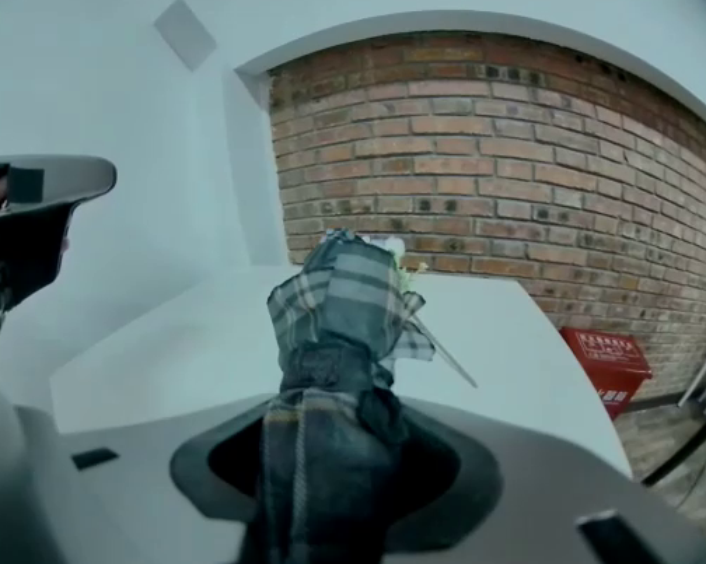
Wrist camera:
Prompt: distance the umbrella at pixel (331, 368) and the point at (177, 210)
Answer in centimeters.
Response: 72.8

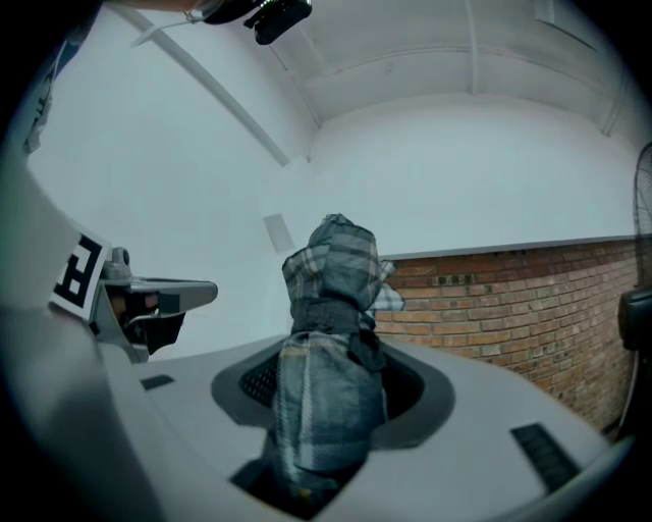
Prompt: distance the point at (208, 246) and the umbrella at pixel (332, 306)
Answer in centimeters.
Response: 72.2

